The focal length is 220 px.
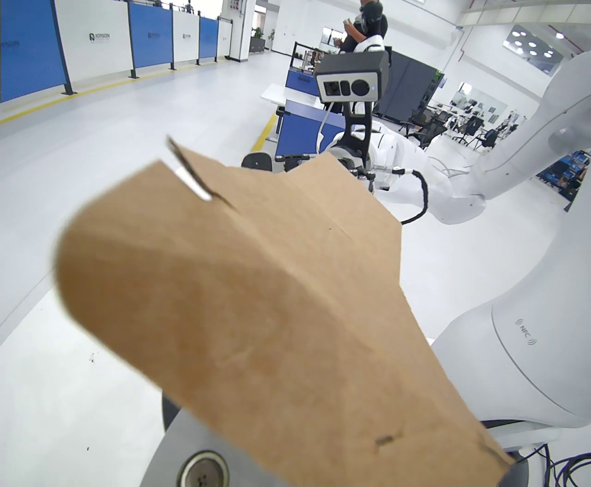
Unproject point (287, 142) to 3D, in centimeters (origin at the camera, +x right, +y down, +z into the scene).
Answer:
(0.3, -56.2, 115.3)

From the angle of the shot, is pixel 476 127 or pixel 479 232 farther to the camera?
pixel 476 127

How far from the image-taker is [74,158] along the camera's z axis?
1.724m

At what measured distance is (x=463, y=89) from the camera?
16.530 feet

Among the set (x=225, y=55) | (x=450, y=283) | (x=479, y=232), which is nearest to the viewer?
(x=450, y=283)

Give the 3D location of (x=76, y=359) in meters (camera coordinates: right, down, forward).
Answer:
(-0.303, 0.159, 0.296)

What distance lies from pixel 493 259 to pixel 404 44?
602.6 cm

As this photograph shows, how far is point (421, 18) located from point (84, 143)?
7.436 metres

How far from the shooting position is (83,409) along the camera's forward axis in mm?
261

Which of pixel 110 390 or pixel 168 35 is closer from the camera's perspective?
pixel 110 390

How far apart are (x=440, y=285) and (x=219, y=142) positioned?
268.3cm

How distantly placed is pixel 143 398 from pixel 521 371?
520mm

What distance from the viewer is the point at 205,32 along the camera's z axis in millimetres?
4679

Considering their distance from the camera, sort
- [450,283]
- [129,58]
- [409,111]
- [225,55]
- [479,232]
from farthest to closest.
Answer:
1. [225,55]
2. [409,111]
3. [129,58]
4. [479,232]
5. [450,283]

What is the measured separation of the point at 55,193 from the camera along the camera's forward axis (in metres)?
1.415

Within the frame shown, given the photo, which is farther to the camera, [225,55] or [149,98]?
[225,55]

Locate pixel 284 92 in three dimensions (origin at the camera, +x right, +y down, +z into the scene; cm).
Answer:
(-3.5, -169.6, 233.0)

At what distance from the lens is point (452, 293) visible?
172.7 centimetres

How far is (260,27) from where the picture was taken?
18.508 ft

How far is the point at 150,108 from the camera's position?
279.2cm

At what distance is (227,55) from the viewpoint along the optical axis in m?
5.786

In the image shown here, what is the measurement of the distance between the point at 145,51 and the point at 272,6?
153.97 inches

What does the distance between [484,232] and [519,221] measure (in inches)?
56.27
